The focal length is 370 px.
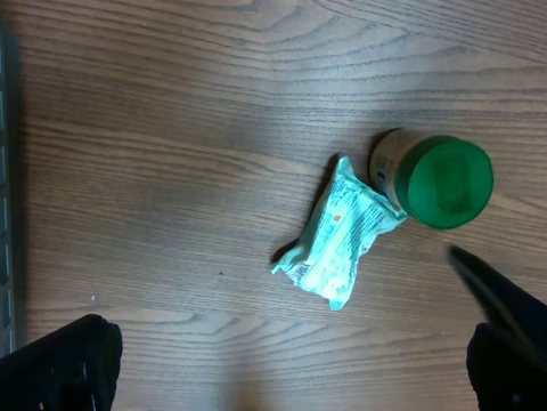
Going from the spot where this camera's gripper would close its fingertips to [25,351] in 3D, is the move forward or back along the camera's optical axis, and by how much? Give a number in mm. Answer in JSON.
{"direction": "back", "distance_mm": 22}

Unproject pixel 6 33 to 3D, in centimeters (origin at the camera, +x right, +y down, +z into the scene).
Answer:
(-18.5, -11.9, 26.4)

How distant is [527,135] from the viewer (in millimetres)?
334

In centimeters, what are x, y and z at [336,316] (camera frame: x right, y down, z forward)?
(6.5, 11.4, 37.5)

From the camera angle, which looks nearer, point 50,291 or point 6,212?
point 6,212

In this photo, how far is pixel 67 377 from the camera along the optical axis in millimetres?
81

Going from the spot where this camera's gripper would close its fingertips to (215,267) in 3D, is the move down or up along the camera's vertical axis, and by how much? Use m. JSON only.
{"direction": "down", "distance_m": 0.024}

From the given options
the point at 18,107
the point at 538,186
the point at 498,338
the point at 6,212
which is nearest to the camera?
the point at 498,338

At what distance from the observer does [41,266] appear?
0.34 meters

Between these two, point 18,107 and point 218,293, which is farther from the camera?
point 218,293

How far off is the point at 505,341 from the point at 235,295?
29.8 cm

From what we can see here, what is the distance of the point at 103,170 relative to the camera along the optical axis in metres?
0.32

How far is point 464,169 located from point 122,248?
0.29 metres

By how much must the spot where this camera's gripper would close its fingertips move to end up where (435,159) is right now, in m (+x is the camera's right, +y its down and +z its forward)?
(0.106, -0.065, 0.151)

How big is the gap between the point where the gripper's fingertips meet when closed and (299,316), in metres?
0.29

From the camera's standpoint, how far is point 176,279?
348mm

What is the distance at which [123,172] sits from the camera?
0.32 m

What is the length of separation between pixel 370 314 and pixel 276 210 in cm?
15.2

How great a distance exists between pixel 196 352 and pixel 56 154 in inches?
8.75

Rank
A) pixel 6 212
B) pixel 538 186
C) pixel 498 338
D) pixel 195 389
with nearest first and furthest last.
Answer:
pixel 498 338
pixel 6 212
pixel 538 186
pixel 195 389

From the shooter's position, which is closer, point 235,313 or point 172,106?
point 172,106

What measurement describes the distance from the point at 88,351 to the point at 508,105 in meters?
0.37

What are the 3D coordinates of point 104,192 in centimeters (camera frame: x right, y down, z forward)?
(-14.3, -1.1, 32.0)

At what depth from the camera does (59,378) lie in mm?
79

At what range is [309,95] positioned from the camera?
30.9 cm

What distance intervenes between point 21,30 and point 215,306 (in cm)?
27.3

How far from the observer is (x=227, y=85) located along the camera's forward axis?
302mm
